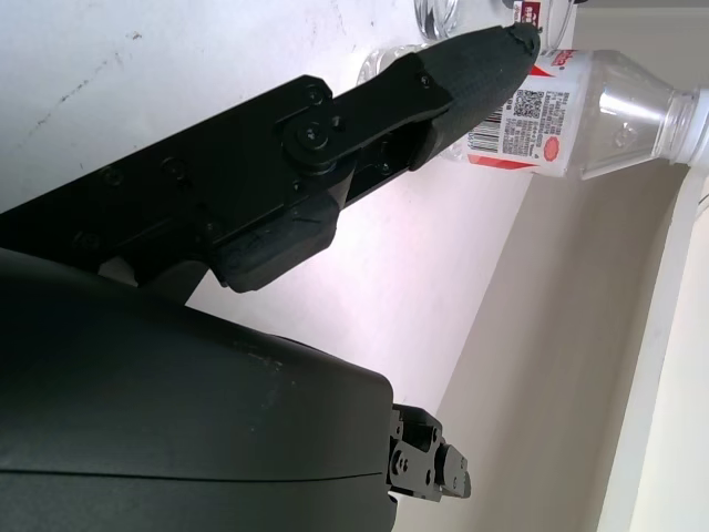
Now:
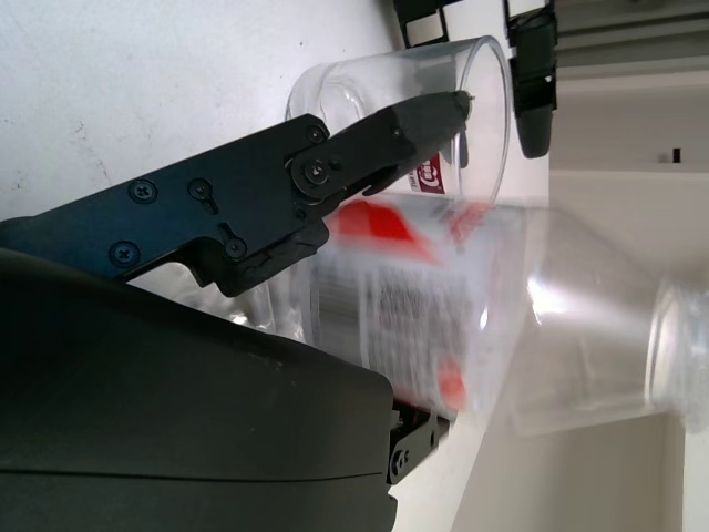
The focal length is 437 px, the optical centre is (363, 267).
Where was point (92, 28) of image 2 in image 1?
out of view
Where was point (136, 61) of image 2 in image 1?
out of view
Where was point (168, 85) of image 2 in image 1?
out of view
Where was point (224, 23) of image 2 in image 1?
out of view
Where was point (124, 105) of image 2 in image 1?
out of view
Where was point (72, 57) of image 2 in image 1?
out of view
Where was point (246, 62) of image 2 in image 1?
out of view
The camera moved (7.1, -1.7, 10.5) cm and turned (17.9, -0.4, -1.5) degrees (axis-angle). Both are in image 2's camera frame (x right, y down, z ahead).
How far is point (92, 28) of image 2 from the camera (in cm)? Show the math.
Same point in image 1: out of view, so can't triangulate
Depth by eye ≈ 12.0 cm
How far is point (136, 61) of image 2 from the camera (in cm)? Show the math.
Same point in image 1: out of view, so can't triangulate
Depth by eye ≈ 13.2 cm
